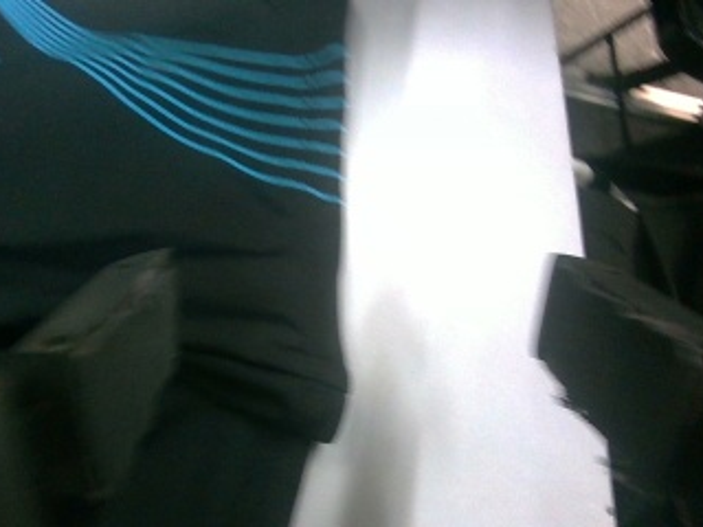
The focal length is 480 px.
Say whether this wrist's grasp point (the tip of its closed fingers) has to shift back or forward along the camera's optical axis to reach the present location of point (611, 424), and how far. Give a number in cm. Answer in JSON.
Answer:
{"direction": "back", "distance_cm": 3.5}

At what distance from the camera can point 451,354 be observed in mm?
157

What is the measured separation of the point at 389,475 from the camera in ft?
0.448

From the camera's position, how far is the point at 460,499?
13.7 centimetres

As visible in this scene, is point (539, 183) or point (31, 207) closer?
point (31, 207)

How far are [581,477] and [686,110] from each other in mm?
1175

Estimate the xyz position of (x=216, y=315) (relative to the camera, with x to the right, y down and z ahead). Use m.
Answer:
(-0.041, 0.016, 0.143)

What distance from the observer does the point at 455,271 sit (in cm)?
17.1

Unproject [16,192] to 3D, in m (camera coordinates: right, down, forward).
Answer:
(-0.112, -0.024, 0.150)

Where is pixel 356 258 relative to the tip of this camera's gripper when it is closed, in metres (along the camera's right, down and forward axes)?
(0.001, -0.009, 0.053)

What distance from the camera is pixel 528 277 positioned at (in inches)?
6.89

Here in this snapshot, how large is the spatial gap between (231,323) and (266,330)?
1.1 centimetres

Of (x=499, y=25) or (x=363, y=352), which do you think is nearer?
(x=363, y=352)

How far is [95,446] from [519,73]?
226 millimetres

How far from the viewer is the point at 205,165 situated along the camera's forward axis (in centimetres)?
16.8

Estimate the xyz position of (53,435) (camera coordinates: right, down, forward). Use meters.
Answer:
(-0.039, 0.023, 0.060)

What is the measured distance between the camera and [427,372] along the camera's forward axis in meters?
0.153

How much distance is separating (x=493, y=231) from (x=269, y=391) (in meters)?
0.102

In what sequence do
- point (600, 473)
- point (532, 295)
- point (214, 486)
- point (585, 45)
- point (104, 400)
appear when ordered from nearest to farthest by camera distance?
point (104, 400)
point (214, 486)
point (600, 473)
point (532, 295)
point (585, 45)

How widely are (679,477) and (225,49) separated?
0.197m

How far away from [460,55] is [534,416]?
6.29 inches

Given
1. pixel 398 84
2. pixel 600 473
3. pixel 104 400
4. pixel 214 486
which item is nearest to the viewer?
pixel 104 400

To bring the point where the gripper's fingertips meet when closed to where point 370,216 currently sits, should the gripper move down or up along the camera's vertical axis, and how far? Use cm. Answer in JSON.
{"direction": "up", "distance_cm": 2.5}

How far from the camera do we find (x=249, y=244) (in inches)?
6.20

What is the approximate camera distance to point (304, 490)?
13.1 centimetres

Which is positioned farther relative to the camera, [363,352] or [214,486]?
[363,352]

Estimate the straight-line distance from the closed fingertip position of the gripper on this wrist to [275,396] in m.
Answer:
0.043
